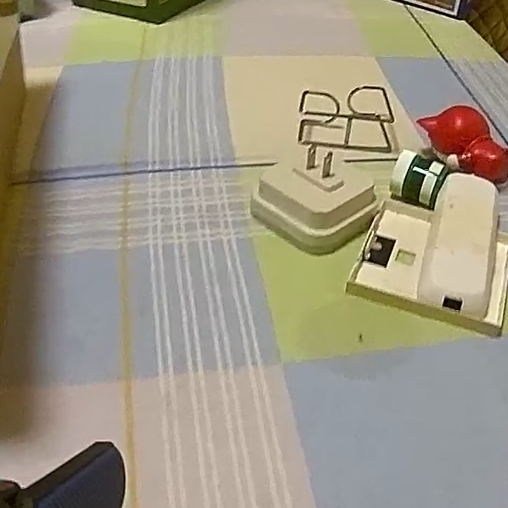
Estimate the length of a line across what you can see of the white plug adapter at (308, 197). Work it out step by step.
Real span ≈ 7.2 cm
Opposite edges: (264, 171), (365, 231)
Span in pixels = √((365 - 264)² + (231 - 171)²) = 117 px
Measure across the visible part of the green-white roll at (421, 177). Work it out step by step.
Real span ≈ 3.7 cm
Opposite edges: (411, 205), (430, 153)
Span in pixels = √((430 - 411)² + (205 - 153)²) = 55 px
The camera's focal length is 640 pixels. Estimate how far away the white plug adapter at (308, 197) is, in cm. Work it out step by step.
Depth = focal length × real span / span in pixels = 640 × 7.2 / 117 = 39.4 cm
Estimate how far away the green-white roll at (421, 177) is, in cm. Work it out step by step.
Depth = focal length × real span / span in pixels = 640 × 3.7 / 55 = 43.1 cm
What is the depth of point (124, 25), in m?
0.590
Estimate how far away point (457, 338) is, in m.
0.340
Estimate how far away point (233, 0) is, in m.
0.662
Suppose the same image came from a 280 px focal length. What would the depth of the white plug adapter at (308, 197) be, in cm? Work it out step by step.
Depth = focal length × real span / span in pixels = 280 × 7.2 / 117 = 17.2 cm
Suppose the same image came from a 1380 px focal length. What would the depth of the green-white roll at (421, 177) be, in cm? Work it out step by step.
Depth = focal length × real span / span in pixels = 1380 × 3.7 / 55 = 92.8 cm
